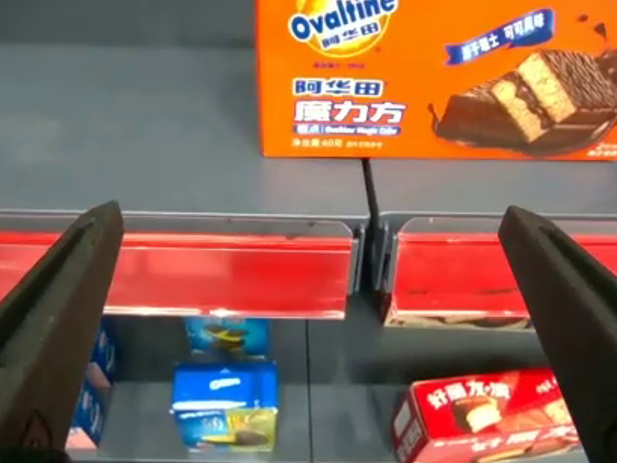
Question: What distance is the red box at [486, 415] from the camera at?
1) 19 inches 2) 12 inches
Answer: 1

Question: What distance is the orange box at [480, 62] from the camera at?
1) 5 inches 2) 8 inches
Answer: 2

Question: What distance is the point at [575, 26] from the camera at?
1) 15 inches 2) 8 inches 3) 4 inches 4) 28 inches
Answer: 2

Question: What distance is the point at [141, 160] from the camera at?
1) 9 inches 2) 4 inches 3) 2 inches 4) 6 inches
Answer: 1

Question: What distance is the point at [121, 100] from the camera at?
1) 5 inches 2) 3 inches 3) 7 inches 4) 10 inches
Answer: 4

